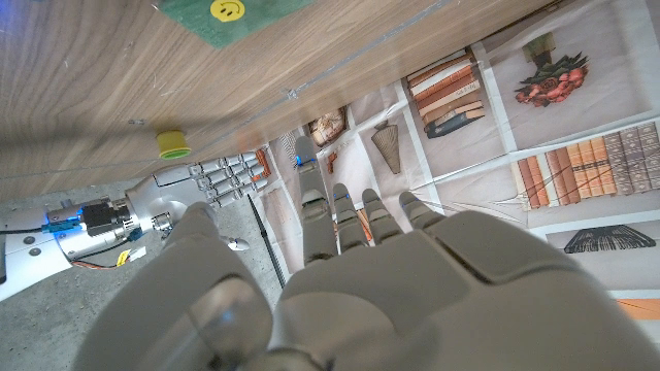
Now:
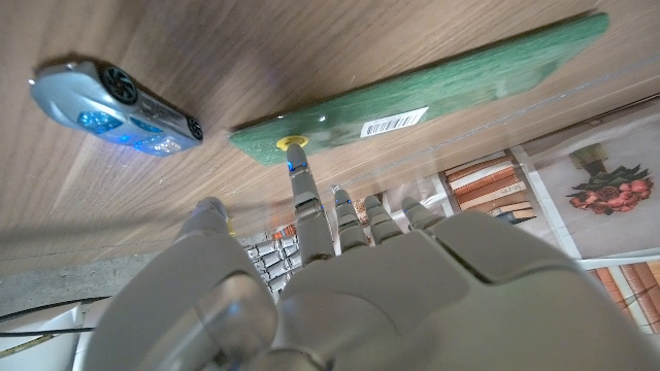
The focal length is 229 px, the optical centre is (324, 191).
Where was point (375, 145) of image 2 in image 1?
[318, 25]
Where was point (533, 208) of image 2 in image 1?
[484, 107]
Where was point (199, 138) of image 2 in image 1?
out of view
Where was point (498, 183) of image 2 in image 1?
[455, 85]
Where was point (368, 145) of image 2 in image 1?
[309, 24]
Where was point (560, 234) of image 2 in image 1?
[503, 130]
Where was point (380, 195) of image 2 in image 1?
[344, 108]
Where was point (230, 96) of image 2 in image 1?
out of view
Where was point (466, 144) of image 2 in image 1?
[422, 34]
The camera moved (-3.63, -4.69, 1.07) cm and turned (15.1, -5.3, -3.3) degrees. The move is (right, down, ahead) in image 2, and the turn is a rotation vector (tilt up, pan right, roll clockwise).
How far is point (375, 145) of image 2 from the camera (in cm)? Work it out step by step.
In image 1: (318, 25)
Lens distortion: small, but non-square pixels can throw off triangulation
Depth ≈ 28.4 cm
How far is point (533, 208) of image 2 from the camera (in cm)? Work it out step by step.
In image 1: (484, 107)
Lens distortion: small, but non-square pixels can throw off triangulation
Depth ≈ 46.5 cm
